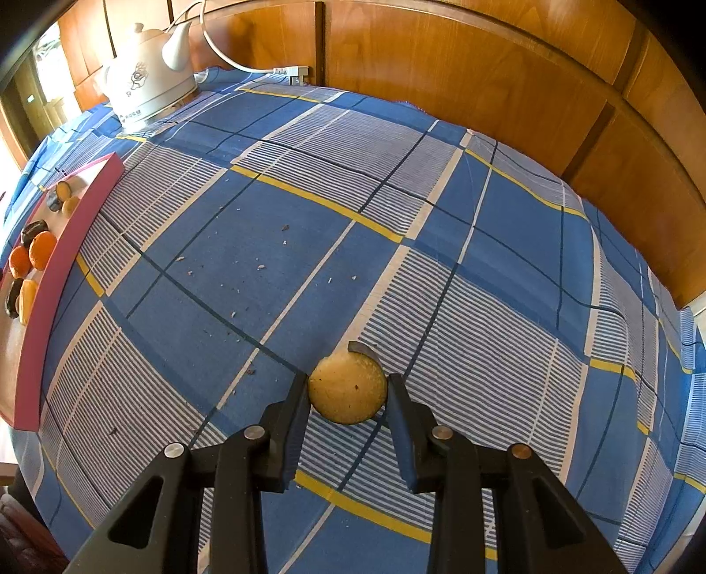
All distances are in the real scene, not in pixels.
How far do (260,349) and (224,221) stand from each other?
104 millimetres

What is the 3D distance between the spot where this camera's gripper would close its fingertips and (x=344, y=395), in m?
0.022

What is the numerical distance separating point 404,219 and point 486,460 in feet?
0.541

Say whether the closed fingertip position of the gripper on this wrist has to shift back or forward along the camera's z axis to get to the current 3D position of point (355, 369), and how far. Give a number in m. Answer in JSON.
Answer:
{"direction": "back", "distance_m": 0.020}

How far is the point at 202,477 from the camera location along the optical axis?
0.201ft

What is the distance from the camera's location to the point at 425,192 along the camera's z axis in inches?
7.94

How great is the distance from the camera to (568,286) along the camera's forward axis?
17.5 centimetres

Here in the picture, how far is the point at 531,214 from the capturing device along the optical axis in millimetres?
205

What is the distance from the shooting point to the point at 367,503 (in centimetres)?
11.2

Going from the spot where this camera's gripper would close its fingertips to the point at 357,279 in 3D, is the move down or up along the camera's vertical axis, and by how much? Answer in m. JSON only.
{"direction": "up", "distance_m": 0.054}

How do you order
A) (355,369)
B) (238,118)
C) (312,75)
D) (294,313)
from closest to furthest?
(355,369) → (294,313) → (238,118) → (312,75)

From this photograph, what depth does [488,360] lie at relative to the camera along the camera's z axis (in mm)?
148

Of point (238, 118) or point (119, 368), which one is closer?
point (119, 368)

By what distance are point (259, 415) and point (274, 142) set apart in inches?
9.39

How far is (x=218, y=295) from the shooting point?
0.511ft

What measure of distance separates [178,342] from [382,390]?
12.2cm

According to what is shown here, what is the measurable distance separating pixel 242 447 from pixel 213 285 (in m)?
0.120

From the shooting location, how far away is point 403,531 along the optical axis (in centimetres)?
10.4

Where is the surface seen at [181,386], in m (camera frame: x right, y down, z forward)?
(-0.095, 0.045, 0.130)

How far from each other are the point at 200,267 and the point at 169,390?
0.083 m

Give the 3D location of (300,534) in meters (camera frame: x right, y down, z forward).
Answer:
(-0.024, 0.116, 0.101)

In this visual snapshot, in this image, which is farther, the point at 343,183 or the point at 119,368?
the point at 343,183

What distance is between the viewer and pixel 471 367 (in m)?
0.146

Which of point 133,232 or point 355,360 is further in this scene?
point 133,232

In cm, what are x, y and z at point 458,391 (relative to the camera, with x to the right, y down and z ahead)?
(6.3, 4.7, 14.0)

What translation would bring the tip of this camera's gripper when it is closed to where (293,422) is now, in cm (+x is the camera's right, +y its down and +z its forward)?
(-1.9, 0.2, -4.4)

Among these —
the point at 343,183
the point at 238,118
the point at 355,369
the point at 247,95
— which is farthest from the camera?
the point at 247,95
